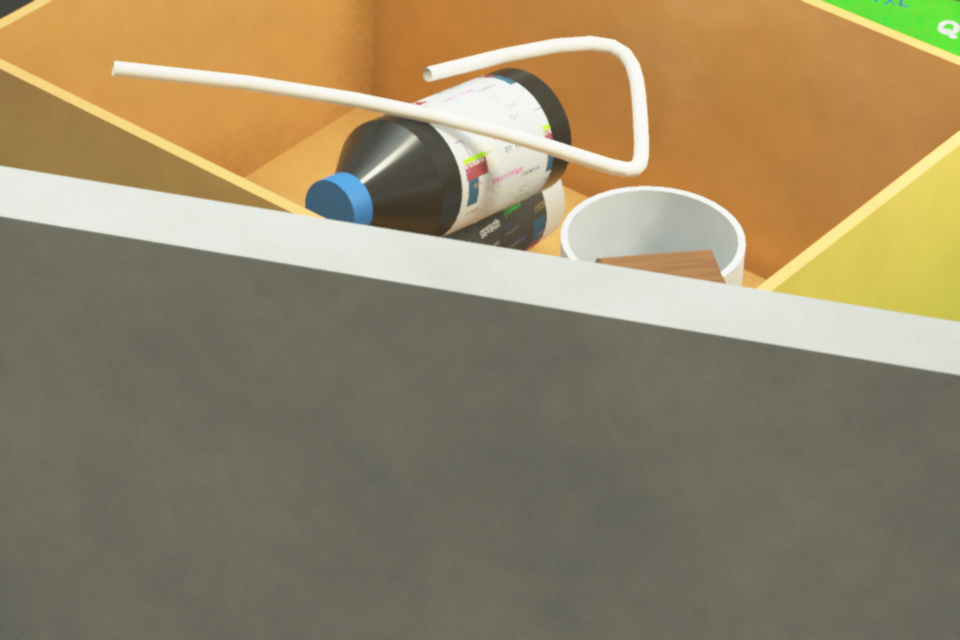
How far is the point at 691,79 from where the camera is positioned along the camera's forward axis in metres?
1.618

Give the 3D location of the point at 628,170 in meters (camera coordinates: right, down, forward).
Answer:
(0.069, -0.069, 1.499)

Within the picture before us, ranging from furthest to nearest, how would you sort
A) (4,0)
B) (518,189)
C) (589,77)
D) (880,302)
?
1. (4,0)
2. (589,77)
3. (518,189)
4. (880,302)

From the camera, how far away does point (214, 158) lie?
66.31 inches

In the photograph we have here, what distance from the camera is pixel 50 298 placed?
0.774m

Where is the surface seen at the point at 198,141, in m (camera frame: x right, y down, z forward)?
(-0.145, -0.092, 1.667)

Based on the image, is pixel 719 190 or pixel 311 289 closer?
pixel 311 289

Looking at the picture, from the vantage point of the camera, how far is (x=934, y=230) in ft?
4.804

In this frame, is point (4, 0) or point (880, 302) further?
point (4, 0)

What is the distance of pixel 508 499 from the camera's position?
2.542 feet

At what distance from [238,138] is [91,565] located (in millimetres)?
887

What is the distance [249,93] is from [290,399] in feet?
3.038

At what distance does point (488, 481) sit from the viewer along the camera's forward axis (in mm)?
773

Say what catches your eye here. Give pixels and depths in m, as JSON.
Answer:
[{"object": "bottle", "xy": [446, 161], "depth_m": 1.500}]

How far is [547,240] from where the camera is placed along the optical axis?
5.486 ft

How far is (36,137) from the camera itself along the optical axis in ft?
4.879

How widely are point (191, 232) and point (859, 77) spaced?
831 mm

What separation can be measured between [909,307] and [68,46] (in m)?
0.421
